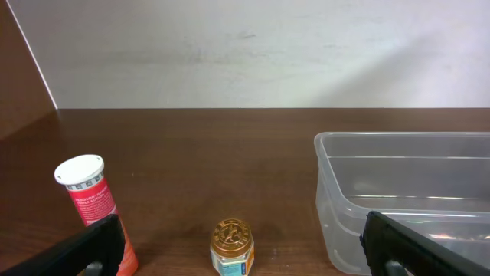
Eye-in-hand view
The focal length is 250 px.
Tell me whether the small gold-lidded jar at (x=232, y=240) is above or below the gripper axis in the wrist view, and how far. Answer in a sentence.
That's 12.0 cm down, gripper frame.
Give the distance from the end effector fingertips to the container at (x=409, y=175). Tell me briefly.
approx 30.4 cm
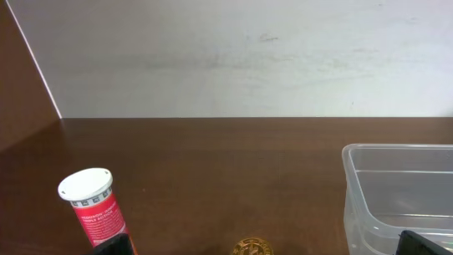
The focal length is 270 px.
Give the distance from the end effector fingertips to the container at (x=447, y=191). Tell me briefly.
approx 30.5 cm
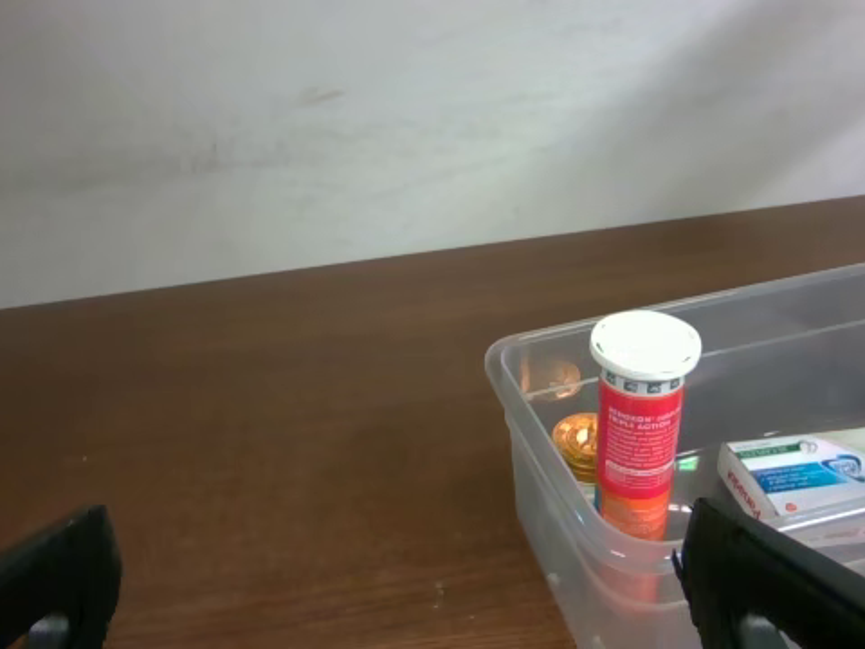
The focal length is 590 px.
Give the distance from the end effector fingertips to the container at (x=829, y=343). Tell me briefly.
approx 32.9 cm
